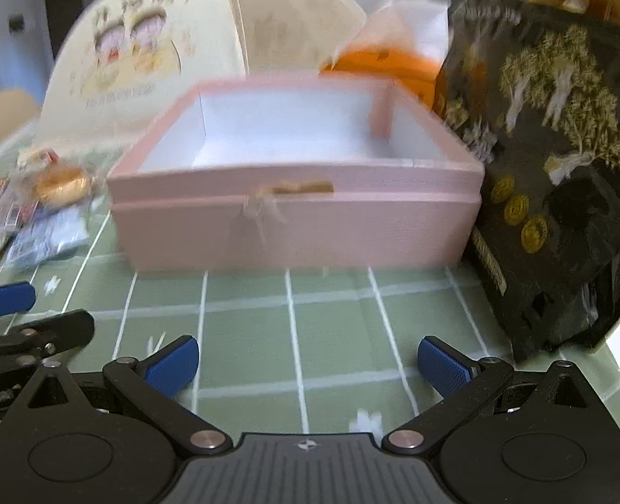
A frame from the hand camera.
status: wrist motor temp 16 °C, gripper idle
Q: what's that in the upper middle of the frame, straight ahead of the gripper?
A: An open pink box.
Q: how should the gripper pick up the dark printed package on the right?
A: Pinch it gently by an edge so you don't crush or tear it.
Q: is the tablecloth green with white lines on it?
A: Yes, it's green with a white line grid.
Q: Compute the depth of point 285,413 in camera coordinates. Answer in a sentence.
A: Seen from the camera, point 285,413 lies at a depth of 5.1 in.
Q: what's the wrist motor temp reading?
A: 16 °C
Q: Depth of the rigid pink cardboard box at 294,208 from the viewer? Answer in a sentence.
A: The distance from the camera to the rigid pink cardboard box at 294,208 is 6.4 in.
